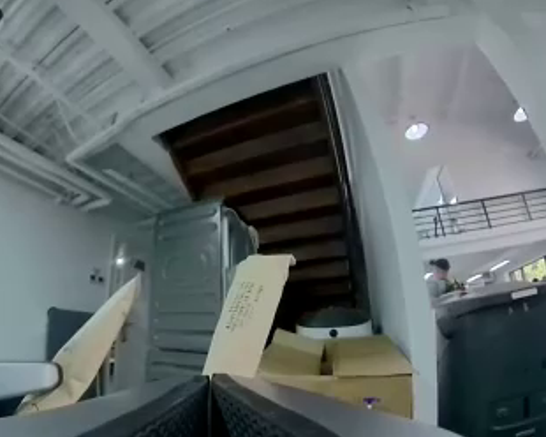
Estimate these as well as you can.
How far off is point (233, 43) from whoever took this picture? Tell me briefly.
The distance between the lens and point (233, 43) is 143.0 cm.

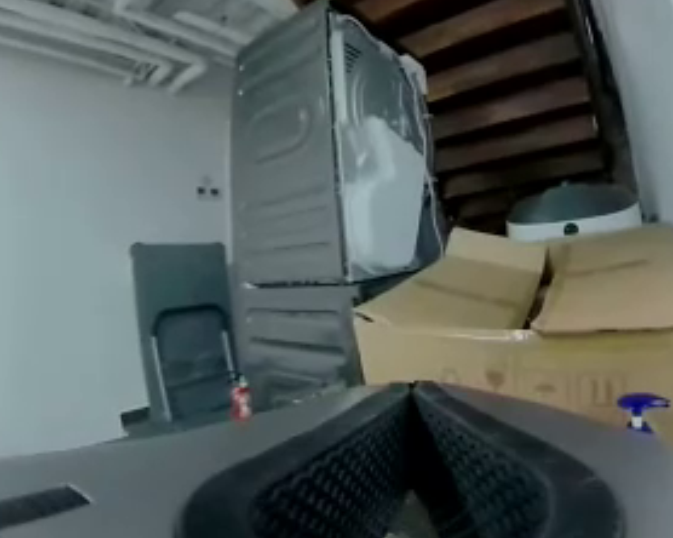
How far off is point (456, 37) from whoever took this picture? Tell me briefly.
The distance between the lens and point (456, 37) is 144.2 cm.

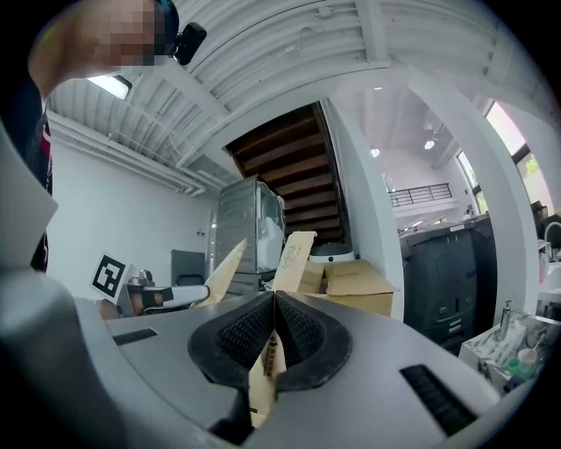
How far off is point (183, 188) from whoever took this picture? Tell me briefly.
The distance between the lens and point (183, 188) is 205.2 cm.

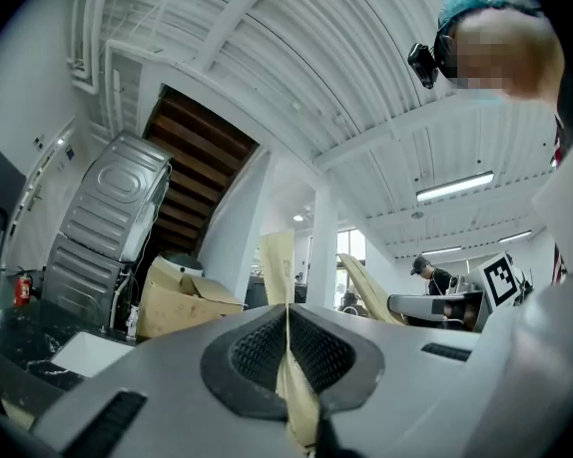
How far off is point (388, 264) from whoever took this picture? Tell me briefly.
The distance between the lens and point (388, 264) is 503.8 cm.

